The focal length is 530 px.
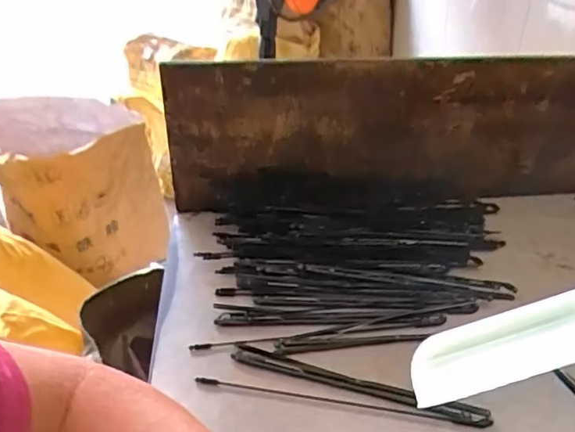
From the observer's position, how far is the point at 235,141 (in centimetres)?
53.4

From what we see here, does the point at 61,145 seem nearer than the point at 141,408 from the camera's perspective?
No

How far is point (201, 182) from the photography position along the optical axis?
552 millimetres

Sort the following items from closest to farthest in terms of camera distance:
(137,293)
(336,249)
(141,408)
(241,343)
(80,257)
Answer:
(141,408) → (241,343) → (336,249) → (137,293) → (80,257)

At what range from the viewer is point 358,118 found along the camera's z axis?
1.719ft

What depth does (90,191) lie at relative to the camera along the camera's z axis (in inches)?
40.70

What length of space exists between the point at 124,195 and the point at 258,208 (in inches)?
25.79

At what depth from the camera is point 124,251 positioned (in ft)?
3.75

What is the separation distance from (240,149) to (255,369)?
0.775ft

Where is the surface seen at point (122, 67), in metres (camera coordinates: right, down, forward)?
(-0.583, -0.523, 1.897)

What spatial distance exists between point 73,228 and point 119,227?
0.10 meters

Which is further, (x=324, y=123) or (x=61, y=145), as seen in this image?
(x=61, y=145)

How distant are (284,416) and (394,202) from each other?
24.7 centimetres

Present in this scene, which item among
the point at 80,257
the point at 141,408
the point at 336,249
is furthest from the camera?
the point at 80,257

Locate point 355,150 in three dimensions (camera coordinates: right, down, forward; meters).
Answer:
(0.072, -0.069, 0.561)

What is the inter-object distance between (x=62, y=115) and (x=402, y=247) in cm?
86.6

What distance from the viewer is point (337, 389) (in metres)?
0.38

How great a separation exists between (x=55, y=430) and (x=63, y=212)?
0.81 metres

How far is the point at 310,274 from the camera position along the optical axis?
466 millimetres

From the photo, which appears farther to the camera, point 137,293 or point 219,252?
point 137,293

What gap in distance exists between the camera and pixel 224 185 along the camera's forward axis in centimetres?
55.1

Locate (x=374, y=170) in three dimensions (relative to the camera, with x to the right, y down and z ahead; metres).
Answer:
(0.094, -0.049, 0.574)

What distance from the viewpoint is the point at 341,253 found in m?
0.48
